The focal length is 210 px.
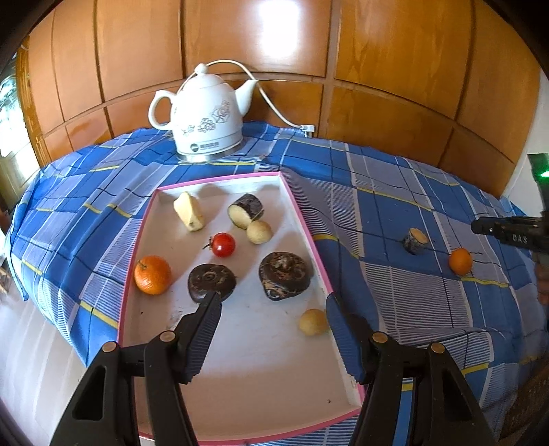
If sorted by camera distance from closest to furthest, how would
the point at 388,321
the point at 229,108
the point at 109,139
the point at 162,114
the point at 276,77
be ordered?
the point at 388,321
the point at 229,108
the point at 276,77
the point at 162,114
the point at 109,139

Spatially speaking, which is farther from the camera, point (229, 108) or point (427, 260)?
point (229, 108)

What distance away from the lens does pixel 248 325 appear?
0.578 feet

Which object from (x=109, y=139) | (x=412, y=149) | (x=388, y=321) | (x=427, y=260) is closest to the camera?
(x=388, y=321)

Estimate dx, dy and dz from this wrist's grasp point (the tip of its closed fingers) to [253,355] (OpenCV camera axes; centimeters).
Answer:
(-1.6, 6.2, 2.8)

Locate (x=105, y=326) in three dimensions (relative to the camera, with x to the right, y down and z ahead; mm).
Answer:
(-178, 92, 158)

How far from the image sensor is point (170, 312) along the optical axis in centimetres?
17.9

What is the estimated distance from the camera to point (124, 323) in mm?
143

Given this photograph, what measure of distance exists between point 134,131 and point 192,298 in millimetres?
696

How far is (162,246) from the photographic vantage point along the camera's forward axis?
0.23 m

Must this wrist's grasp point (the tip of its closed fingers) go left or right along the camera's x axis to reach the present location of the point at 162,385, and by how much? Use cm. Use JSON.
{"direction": "left", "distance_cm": 3.4}

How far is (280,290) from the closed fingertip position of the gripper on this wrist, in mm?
51

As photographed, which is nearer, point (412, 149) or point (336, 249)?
point (336, 249)

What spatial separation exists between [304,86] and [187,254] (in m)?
0.47

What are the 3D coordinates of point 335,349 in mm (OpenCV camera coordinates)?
(55, 96, 161)

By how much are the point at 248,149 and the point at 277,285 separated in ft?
1.09

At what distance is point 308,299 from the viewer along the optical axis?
19.4 cm

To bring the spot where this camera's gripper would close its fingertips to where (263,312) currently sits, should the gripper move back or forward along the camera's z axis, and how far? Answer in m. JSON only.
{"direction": "forward", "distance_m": 0.055}

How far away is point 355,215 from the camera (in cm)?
29.0

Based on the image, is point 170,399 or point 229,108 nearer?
point 170,399

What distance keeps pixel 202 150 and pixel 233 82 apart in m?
0.24

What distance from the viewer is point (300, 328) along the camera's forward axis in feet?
0.57

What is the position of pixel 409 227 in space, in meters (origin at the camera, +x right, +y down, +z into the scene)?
(0.214, -0.018, 0.281)

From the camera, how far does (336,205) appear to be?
302 mm

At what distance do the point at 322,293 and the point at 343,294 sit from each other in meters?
0.02

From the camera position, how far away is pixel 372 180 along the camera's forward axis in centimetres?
35.8
